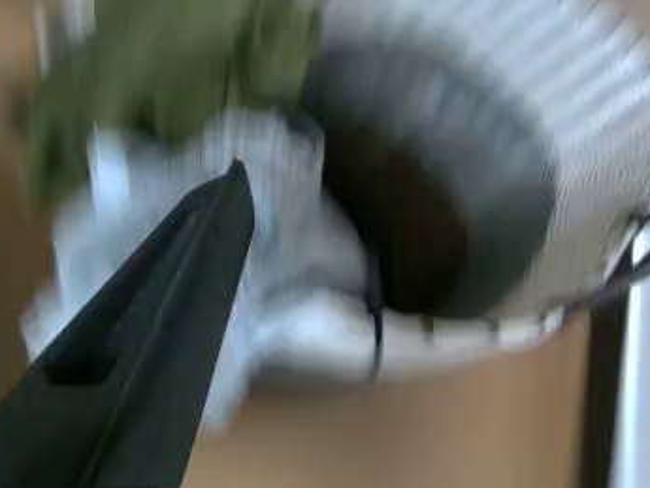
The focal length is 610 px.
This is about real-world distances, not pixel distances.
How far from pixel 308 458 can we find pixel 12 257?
1.302ft

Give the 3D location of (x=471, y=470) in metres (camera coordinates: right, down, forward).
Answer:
(0.207, 0.317, 0.845)

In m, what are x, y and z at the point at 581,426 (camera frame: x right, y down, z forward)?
(0.410, 0.295, 0.936)

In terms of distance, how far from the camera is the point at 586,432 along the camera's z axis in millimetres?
937

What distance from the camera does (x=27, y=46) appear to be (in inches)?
29.80

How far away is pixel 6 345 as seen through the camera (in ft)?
2.221

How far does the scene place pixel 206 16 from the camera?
32.9cm

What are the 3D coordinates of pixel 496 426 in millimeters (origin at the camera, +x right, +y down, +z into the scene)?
(252, 268, 877)

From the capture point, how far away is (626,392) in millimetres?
890

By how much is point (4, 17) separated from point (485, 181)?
0.585 metres

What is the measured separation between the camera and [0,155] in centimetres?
71.6

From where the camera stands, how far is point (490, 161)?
2.313ft

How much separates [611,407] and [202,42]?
85.4 centimetres

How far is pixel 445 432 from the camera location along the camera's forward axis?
844 mm

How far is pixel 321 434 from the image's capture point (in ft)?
2.556

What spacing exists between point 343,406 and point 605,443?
0.434 meters
